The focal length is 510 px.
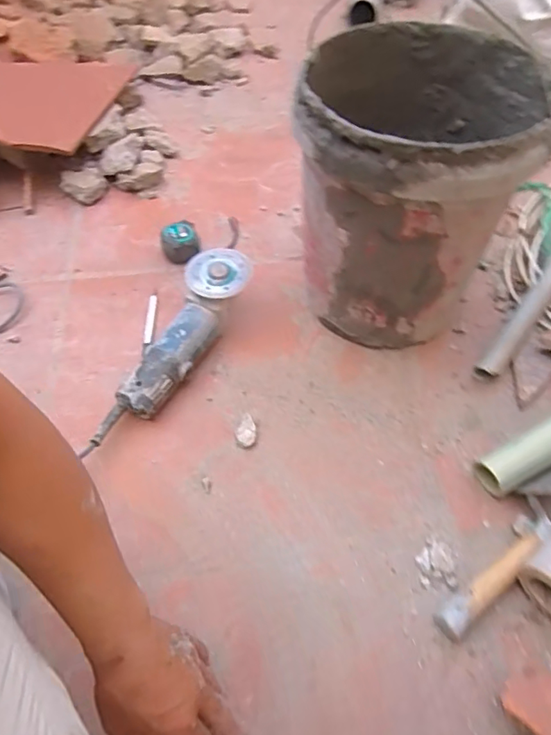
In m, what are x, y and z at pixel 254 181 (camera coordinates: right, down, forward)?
(-0.043, -0.381, 1.034)

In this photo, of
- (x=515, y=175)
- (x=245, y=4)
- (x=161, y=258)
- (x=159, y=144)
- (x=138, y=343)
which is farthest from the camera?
(x=245, y=4)

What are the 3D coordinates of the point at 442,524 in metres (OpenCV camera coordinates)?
(0.205, 0.193, 0.632)

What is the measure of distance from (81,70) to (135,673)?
1174 mm

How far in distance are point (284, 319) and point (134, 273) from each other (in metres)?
0.274

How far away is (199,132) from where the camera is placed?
3.740ft

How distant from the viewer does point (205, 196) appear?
1.006 metres

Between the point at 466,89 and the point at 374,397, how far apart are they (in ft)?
1.481

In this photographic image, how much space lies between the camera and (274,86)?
4.157 feet

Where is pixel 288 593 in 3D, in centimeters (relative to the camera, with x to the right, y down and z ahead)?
(1.4, 25.4, 57.9)

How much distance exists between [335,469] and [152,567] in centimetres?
25.0

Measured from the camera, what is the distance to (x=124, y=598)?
0.396m

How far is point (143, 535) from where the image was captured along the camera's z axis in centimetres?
60.0

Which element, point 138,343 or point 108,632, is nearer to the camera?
point 108,632

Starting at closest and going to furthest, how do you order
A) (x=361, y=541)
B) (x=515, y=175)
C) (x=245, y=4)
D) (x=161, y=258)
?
1. (x=515, y=175)
2. (x=361, y=541)
3. (x=161, y=258)
4. (x=245, y=4)

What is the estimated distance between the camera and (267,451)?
2.218 ft

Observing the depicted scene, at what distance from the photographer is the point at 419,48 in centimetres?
68.1

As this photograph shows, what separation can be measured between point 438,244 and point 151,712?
543 millimetres

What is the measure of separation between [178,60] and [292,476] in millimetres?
1135

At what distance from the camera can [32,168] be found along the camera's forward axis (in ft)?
3.383

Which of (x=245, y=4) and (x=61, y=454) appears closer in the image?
(x=61, y=454)

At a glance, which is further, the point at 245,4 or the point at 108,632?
the point at 245,4

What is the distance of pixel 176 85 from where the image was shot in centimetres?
125.9
